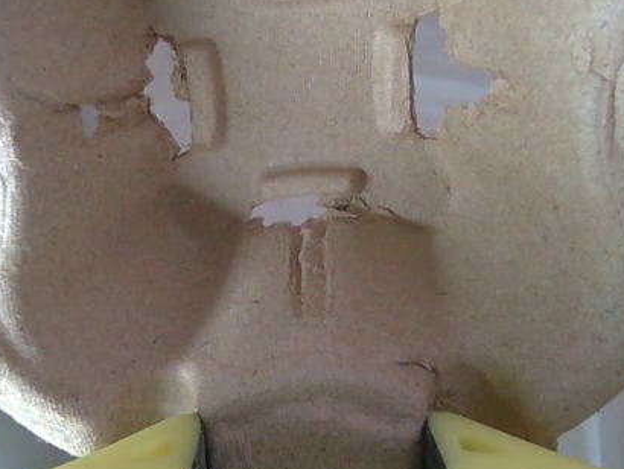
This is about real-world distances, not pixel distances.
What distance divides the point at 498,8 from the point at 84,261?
7.2 centimetres

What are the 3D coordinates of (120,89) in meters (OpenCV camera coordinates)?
(-0.030, -0.023, 0.093)

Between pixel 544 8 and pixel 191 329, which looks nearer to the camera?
pixel 544 8

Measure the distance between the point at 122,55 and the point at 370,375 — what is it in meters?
0.062

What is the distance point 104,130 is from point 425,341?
6.0 cm

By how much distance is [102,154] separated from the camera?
91 millimetres

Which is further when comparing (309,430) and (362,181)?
(362,181)

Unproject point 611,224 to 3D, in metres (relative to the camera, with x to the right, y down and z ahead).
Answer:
(0.040, -0.001, 0.080)

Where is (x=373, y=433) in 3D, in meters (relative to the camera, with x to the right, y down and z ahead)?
(0.008, 0.027, 0.082)

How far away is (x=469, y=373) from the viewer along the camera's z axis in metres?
0.093

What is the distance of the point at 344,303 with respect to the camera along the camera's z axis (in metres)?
0.096

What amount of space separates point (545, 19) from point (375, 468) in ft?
0.213

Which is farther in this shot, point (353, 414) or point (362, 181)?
point (362, 181)

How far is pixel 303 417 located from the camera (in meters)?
0.082

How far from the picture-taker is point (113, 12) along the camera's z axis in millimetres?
90

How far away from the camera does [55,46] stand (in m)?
0.083

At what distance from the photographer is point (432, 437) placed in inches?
3.21

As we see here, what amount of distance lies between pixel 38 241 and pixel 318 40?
0.053 m

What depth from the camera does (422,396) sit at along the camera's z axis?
84mm

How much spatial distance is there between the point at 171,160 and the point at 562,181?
6.4 centimetres

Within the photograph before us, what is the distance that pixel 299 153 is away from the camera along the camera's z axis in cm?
10.4
